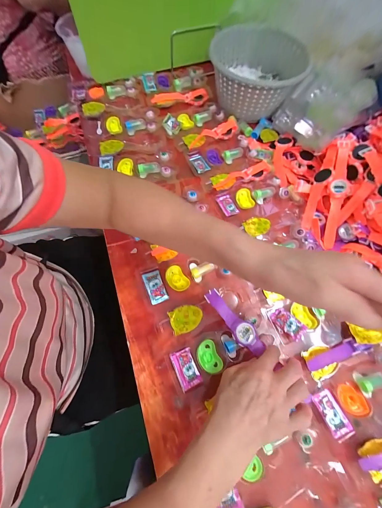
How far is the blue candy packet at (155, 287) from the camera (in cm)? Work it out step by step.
Edge pixels: (149, 271), (161, 303)
True span ≈ 5.7 cm
Span in the image = √((161 - 149)² + (303 - 271)²) = 34 px
Focal length ≈ 210 px
Distance = focal length · true span / span in the image = 210 · 5.7 / 34 = 35.2 cm
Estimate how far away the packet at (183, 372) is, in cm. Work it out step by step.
Edge pixels: (178, 351), (193, 388)
True span ≈ 6.1 cm
Span in the image = √((193 - 178)² + (388 - 351)²) = 40 px
Distance = focal length · true span / span in the image = 210 · 6.1 / 40 = 32.0 cm
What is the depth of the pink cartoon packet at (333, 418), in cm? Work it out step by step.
Edge pixels: (319, 391), (347, 438)
True span ≈ 7.9 cm
Span in the image = √((347 - 319)² + (438 - 391)²) = 55 px
Distance = focal length · true span / span in the image = 210 · 7.9 / 55 = 30.2 cm
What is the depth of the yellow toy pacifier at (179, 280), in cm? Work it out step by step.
Edge pixels: (167, 268), (185, 290)
True span ≈ 5.0 cm
Span in the image = √((185 - 167)² + (290 - 268)²) = 28 px
Distance = focal length · true span / span in the image = 210 · 5.0 / 28 = 37.5 cm
